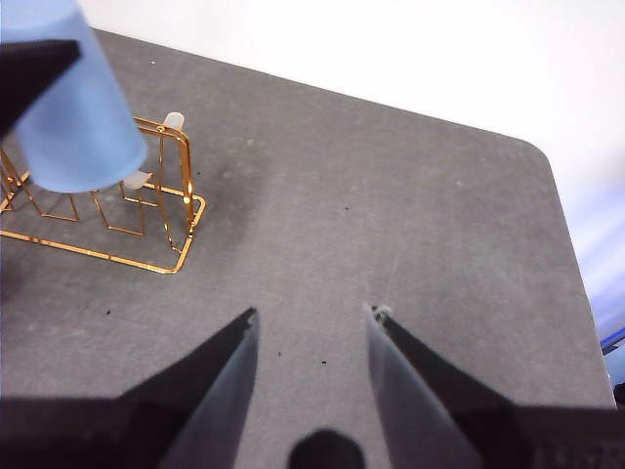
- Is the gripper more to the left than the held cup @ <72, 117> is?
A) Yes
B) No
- B
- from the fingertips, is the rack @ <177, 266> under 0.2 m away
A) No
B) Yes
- A
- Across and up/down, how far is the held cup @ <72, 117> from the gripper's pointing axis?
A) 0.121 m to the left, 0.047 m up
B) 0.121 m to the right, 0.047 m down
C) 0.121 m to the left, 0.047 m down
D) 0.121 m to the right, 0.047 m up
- A
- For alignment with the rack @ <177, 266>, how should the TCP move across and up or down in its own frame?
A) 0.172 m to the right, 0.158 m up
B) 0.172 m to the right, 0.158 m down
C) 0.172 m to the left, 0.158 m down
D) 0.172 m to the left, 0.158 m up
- C
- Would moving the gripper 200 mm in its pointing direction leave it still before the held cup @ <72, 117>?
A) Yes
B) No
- B
